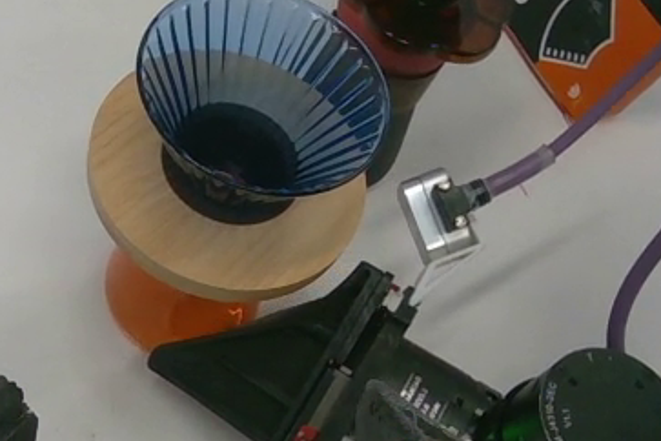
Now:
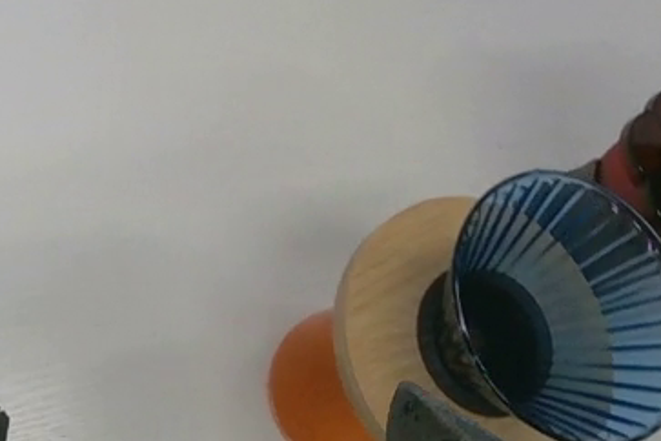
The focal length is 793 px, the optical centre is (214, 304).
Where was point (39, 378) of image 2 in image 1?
out of view
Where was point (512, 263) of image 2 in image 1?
[233, 86]
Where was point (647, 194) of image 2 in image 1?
[366, 16]
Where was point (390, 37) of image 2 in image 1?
out of view
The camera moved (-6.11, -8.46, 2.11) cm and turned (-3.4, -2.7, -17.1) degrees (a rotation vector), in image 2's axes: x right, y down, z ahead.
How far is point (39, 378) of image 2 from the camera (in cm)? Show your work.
Match in image 1: out of view, so can't triangulate
Depth ≈ 39.5 cm
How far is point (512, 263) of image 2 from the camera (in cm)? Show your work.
Match in image 1: (233, 86)
Lens distortion: small
Without the rotation = (233, 86) rotated by (3.4, 2.7, 17.1) degrees = (342, 55)
Parallax in y = 55 - 263 = -208 px
Pixels from centre = 55 - 304 = -249 px
Depth = (focal length * move down - pixels from centre * move ahead) / parallax = (793 * (-8.46) - (-249) * 2.11) / (-208) = (-6708.78 - (-525.39)) / (-208) = -6183.39 / (-208) = 29.7 cm
